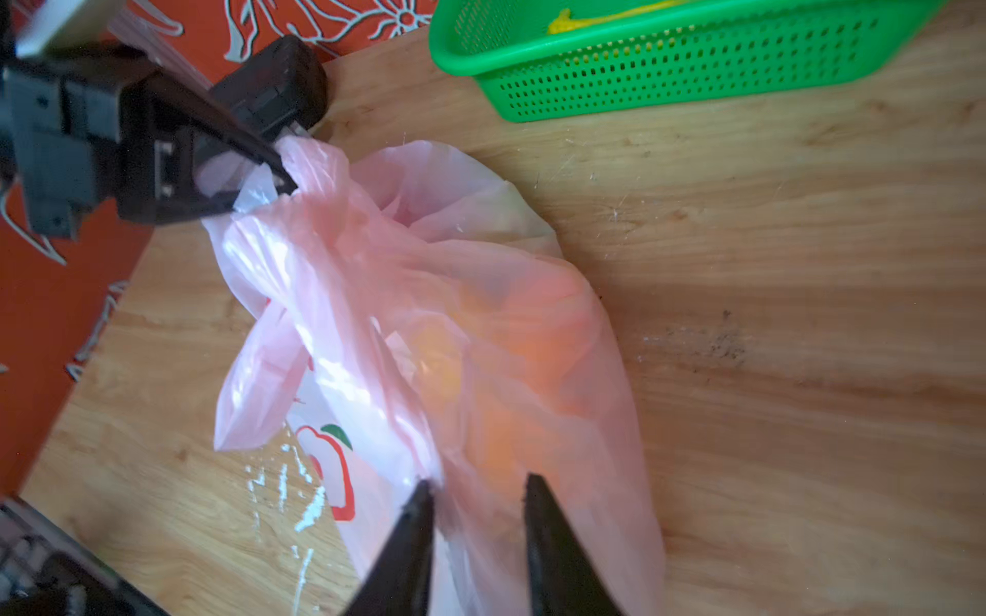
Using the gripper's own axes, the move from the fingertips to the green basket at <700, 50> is 14.8 centimeters to the right, 12.7 centimeters up and 22.6 centimeters forward.
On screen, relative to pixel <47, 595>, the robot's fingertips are higher.
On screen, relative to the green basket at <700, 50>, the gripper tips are lower.
